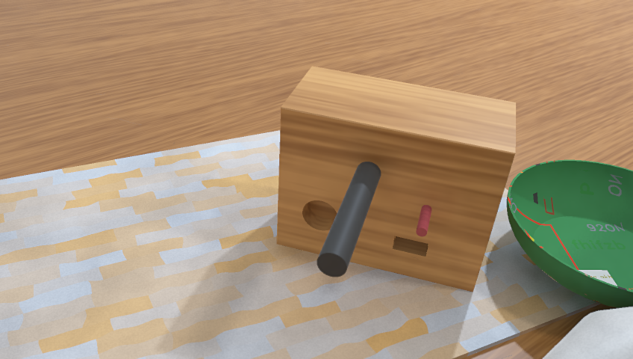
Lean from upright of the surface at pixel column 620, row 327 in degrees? 56 degrees
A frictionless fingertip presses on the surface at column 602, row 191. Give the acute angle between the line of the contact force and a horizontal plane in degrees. 38 degrees
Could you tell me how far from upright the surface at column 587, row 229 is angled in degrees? 90 degrees
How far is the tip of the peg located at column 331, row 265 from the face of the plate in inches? 3 inches
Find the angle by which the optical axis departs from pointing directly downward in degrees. 56 degrees
